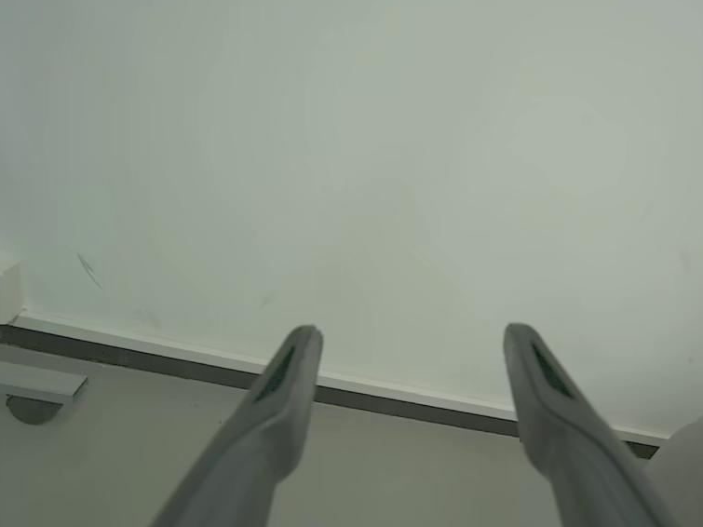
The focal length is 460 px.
**Question:** Compute the depth of the point at (410, 50) in camera coordinates.
[a] 0.165 m [b] 0.307 m [c] 0.572 m
**Answer:** [c] 0.572 m

**Question:** Give me the range from the camera to the point at (588, 231).
[a] 0.652 m [b] 1.383 m
**Answer:** [a] 0.652 m

**Question:** how far the point at (588, 231) from the point at (414, 78)
[a] 0.215 m [b] 0.336 m [c] 0.526 m
**Answer:** [b] 0.336 m

